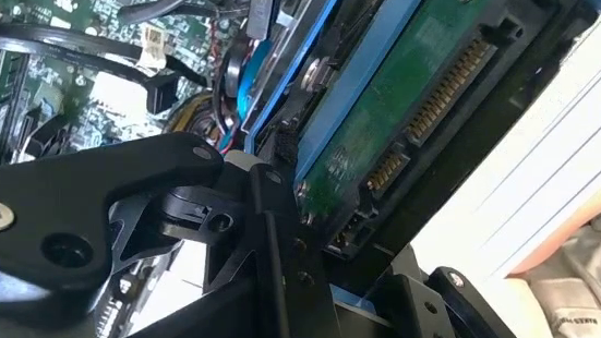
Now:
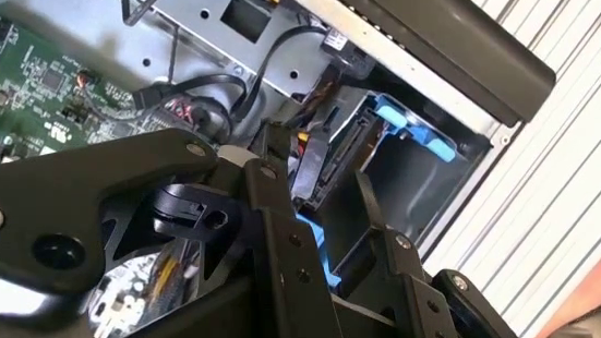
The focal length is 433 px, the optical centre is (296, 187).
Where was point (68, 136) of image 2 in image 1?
[74, 5]
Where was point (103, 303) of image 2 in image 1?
hidden
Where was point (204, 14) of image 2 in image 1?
out of view
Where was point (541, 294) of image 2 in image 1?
[577, 176]
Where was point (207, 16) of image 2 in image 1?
out of view
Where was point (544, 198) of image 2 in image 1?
[593, 69]
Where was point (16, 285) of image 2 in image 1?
on the gripper
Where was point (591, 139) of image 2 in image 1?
out of view
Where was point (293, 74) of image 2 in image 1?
out of view
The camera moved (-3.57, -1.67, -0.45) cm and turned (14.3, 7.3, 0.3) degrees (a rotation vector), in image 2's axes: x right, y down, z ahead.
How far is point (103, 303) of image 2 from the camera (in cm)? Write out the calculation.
In image 1: hidden, so can't triangulate
Depth ≈ 36.1 cm
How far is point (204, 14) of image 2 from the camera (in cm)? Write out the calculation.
In image 1: out of view, so can't triangulate
Depth ≈ 24.4 cm
